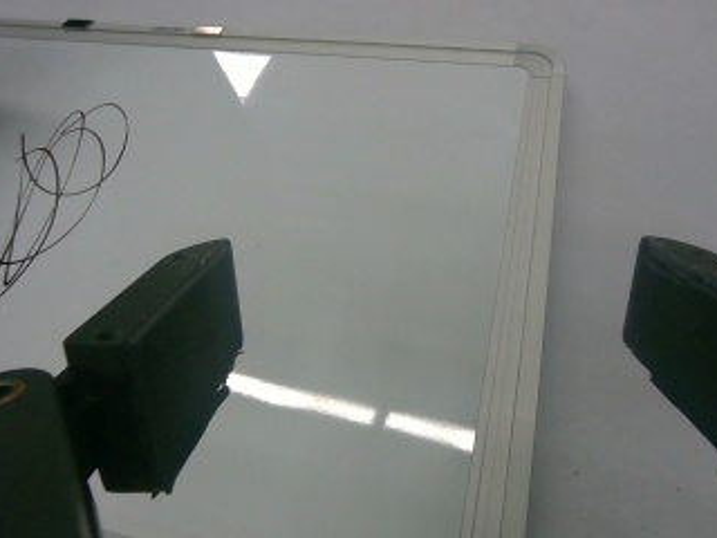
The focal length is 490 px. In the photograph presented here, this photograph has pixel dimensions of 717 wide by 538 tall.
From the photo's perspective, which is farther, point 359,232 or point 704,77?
point 704,77

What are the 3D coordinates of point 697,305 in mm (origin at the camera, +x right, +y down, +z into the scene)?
(55, 6, 75)

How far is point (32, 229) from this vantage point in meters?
0.225

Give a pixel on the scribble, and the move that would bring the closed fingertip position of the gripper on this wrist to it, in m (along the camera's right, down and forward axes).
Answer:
(48, 191), offset (-0.162, -0.043, 0.127)

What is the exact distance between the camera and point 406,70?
252 millimetres

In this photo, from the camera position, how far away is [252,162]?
230 mm

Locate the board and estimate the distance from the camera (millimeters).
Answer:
[373,202], 205 millimeters

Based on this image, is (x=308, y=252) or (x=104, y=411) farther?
(x=308, y=252)

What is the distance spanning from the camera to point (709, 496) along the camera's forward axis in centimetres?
13.1

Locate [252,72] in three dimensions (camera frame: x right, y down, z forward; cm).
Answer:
(-5.7, -10.7, 27.0)

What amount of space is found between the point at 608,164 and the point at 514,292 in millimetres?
85

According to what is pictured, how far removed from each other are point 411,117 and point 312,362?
0.129 meters

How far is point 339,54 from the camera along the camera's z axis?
0.267 meters

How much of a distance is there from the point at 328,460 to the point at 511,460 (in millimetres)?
55

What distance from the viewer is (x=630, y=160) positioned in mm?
205

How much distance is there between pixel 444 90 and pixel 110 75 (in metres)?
0.190

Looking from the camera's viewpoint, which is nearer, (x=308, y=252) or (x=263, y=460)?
(x=263, y=460)

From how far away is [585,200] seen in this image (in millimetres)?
196

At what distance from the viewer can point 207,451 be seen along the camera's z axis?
157mm
